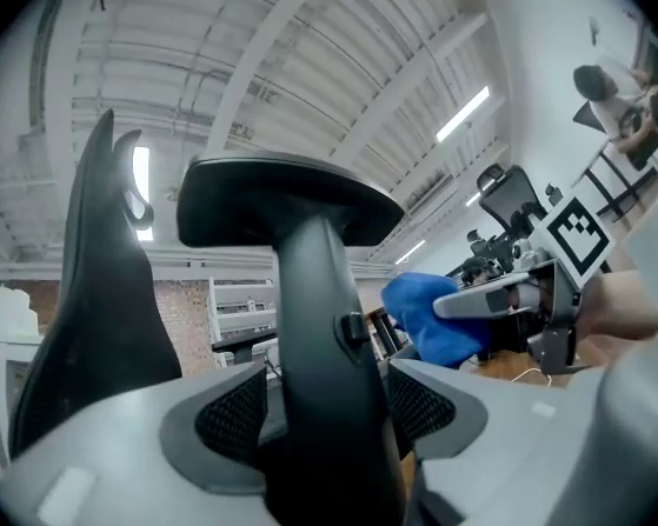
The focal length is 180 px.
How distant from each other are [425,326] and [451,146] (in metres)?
4.186

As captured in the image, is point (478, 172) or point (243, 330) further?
point (478, 172)

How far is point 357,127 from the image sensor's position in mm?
2176

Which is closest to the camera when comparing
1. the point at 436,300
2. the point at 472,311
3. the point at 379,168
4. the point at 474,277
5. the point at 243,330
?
the point at 472,311

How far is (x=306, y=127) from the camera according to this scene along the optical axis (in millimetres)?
2041

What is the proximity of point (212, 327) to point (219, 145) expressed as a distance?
2.418 m

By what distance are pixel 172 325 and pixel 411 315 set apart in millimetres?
3072

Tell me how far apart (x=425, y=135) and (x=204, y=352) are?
5.111 meters

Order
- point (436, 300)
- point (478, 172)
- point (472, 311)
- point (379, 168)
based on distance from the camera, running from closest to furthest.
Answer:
point (472, 311) → point (436, 300) → point (379, 168) → point (478, 172)

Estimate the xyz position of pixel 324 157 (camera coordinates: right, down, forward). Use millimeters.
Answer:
(-73, -1618, 2507)

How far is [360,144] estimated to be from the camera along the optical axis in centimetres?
226.7

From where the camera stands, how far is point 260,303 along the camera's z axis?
2.930 metres

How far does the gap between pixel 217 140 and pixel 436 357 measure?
233.9 cm

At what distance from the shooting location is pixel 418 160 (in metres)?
3.146

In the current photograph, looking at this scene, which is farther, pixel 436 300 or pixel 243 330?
pixel 243 330

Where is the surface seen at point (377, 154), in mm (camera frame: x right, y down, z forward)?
(819, -1871, 2761)

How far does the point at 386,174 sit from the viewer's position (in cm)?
320.3

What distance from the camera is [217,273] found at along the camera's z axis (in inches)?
113.73

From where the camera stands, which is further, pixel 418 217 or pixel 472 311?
pixel 418 217

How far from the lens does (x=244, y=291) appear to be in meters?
2.486

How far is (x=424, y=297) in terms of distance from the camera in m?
0.199

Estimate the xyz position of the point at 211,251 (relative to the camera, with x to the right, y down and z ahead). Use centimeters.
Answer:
(-196.8, -21.9, 266.8)

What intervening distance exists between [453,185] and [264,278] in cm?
482.9
